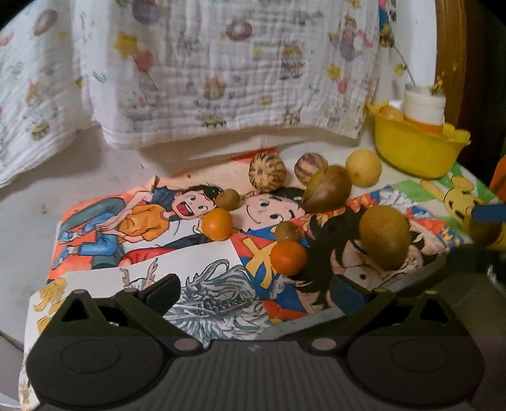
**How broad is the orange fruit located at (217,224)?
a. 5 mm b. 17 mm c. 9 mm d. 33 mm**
d. 33 mm

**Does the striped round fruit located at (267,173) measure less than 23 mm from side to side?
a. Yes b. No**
b. No

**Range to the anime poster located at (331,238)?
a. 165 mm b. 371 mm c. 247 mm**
c. 247 mm

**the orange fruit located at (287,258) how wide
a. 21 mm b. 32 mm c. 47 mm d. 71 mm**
b. 32 mm

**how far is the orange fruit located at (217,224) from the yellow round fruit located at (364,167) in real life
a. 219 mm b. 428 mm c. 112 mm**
a. 219 mm

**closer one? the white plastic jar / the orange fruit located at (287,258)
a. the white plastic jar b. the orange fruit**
b. the orange fruit

